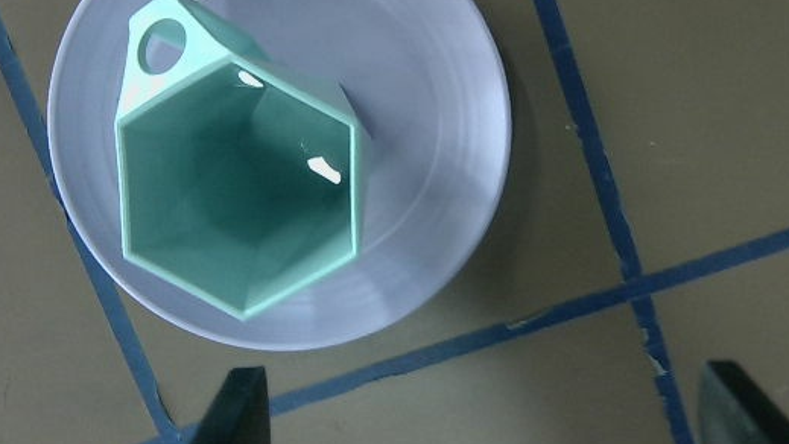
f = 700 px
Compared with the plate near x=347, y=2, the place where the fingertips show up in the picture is lower.
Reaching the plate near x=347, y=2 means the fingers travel 1.9 inches to the left, 3.8 inches up and 6.6 inches forward.
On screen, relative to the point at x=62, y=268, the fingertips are lower.
